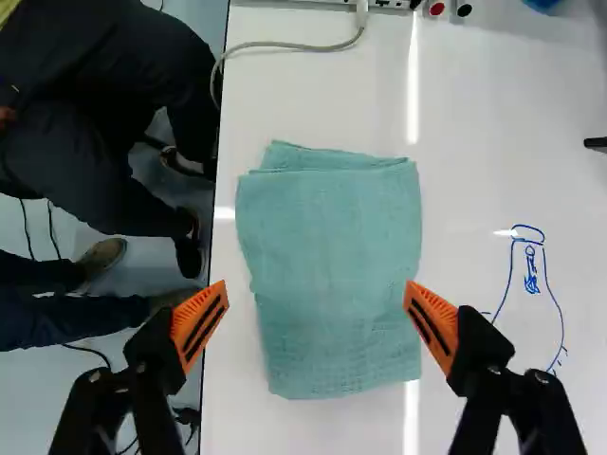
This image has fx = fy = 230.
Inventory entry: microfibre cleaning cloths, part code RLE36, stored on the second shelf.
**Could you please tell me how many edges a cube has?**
A cube has twelve edges.

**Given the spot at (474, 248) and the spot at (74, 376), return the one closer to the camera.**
spot at (474, 248)

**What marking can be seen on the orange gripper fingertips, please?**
Dark stripes.

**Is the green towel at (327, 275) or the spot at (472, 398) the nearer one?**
spot at (472, 398)

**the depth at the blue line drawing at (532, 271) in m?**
0.253

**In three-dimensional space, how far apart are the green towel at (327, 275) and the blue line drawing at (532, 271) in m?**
0.236

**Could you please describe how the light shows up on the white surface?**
Bright streaks of reflected light appear on the glossy white surface.

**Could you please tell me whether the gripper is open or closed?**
It is open.

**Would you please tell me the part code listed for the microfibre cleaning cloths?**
The part code listed for the microfibre cleaning cloths is RLE36.

